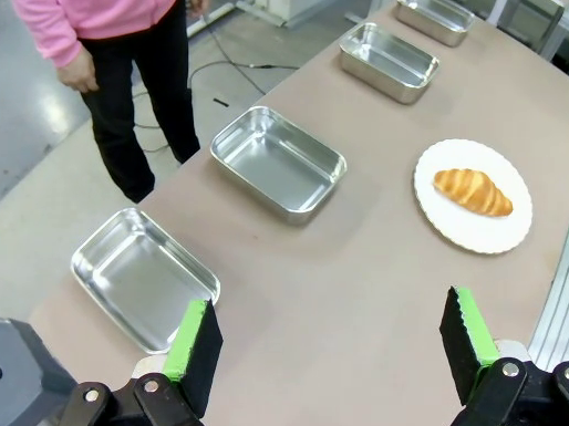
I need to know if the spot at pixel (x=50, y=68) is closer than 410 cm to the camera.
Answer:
Yes.
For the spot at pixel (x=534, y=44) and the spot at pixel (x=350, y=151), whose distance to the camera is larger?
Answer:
spot at pixel (x=534, y=44)
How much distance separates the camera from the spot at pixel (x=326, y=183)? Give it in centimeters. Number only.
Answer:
61.6
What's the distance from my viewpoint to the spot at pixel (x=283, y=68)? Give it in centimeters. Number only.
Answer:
203.4
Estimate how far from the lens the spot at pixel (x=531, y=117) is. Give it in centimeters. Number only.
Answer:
75.0
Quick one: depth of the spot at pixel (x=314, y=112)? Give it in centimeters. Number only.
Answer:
69.9
